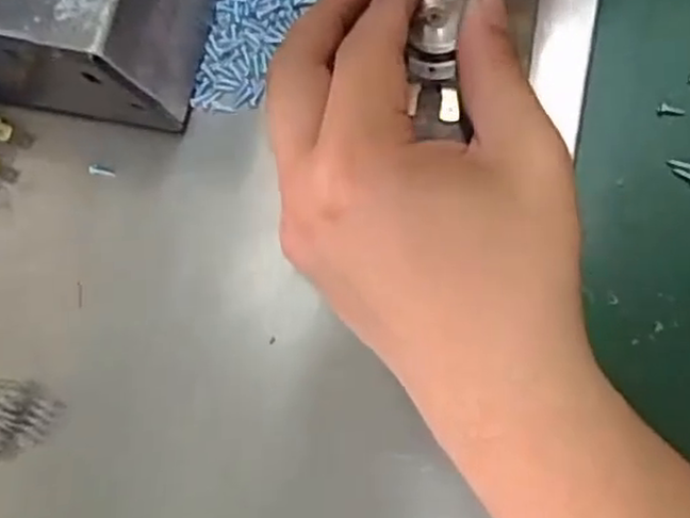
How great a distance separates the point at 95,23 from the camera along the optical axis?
0.22 m

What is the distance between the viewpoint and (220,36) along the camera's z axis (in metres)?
0.30

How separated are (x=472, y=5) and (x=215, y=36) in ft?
0.36

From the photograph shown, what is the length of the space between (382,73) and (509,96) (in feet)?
0.14

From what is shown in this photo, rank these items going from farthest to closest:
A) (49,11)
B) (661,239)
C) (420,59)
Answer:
(661,239) → (420,59) → (49,11)

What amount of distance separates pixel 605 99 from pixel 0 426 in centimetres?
25.6

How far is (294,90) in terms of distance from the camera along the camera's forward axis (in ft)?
0.75

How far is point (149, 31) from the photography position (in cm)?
24.5

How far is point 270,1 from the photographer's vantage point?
0.29 metres

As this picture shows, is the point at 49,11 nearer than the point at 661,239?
Yes

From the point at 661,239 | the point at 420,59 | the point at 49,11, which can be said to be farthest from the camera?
the point at 661,239

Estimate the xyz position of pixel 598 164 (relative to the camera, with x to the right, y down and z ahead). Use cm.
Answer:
(9.9, -3.7, 29.0)

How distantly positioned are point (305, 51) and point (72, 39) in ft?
0.23

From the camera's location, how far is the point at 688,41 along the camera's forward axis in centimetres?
29.0

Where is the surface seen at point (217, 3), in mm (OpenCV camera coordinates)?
(-51, -102, 296)

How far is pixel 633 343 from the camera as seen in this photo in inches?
11.09

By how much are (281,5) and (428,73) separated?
0.08 meters

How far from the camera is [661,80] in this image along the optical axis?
29.1 cm

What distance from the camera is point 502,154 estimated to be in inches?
8.72

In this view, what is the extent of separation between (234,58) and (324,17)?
65 mm

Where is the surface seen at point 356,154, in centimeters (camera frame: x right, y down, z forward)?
(0.3, -2.8, 20.1)

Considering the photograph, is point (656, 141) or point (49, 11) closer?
point (49, 11)
